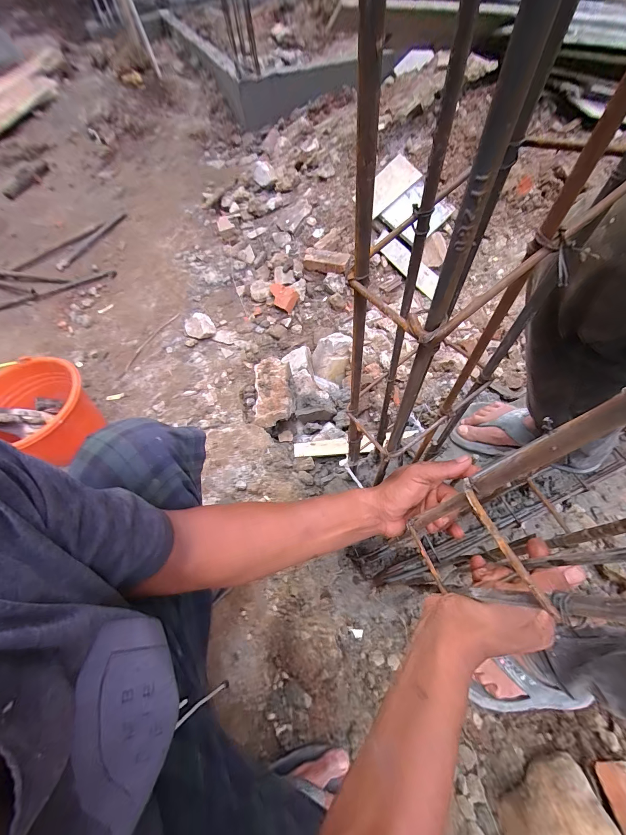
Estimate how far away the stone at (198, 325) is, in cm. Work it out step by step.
Endpoints: (184, 326), (216, 326)
True size ≈ 11.1 cm
Size in pixels = 216 - 184 = 32 px
Focal length ≈ 310 px
Depth = focal length · true size / size in pixels = 310 · 11.1 / 32 = 107.5 cm
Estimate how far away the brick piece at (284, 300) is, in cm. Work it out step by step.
Endpoints: (287, 285), (287, 314)
True size ≈ 10.5 cm
Size in pixels = 314 - 285 = 29 px
Depth = focal length · true size / size in pixels = 310 · 10.5 / 29 = 112.2 cm
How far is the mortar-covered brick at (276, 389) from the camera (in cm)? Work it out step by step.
Endpoints: (268, 357), (275, 426)
True size ≈ 20.2 cm
Size in pixels = √((275 - 268)² + (426 - 357)²) = 69 px
Depth = focal length · true size / size in pixels = 310 · 20.2 / 69 = 90.8 cm
